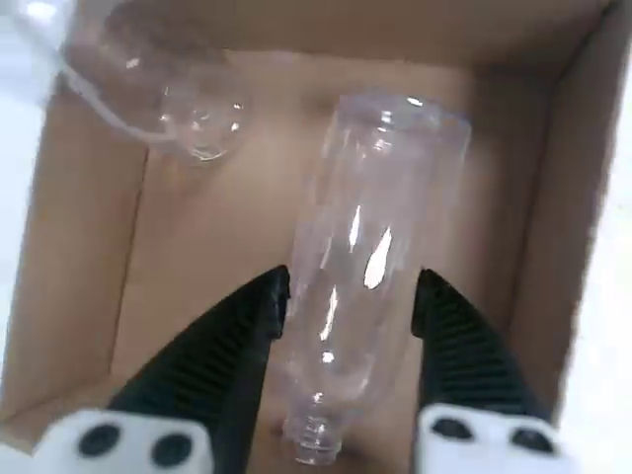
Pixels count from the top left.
the cardboard box at (80, 248) camera depth: 161 mm
depth at the bare bottle at (365, 257): 162 mm
the spot at pixel (567, 349) depth value: 107 mm
the spot at pixel (101, 295) camera distance: 177 mm
farthest of the spot at pixel (90, 394) and the spot at pixel (460, 370): the spot at pixel (90, 394)
the spot at pixel (30, 122) depth: 218 mm
the spot at pixel (549, 194) depth: 140 mm
